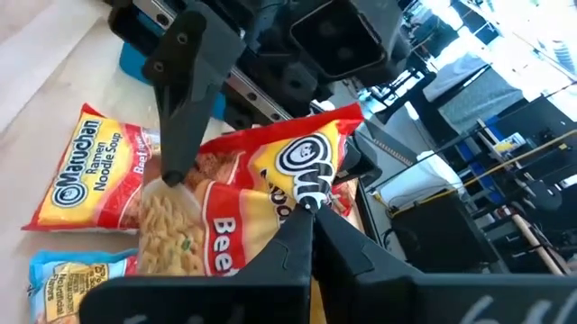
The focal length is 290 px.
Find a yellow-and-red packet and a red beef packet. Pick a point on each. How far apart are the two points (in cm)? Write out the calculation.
Yellow-and-red packet: pixel (86, 180), depth ≈ 24.0 cm
Red beef packet: pixel (270, 193), depth ≈ 11.4 cm
Difference across the image ≈ 16.0 cm
Depth difference = 24.0 - 11.4 = 12.6 cm
Distance = sqrt(difference across the image^2 + depth difference^2) = sqrt(16.0^2 + 12.6^2) = 20.4 cm
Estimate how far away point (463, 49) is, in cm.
477.4
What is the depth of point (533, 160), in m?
2.261
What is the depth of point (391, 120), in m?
4.643
